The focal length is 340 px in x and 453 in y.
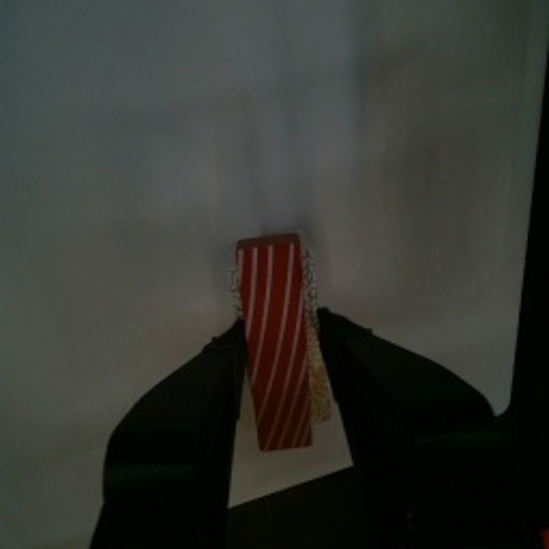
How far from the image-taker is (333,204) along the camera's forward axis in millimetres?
127

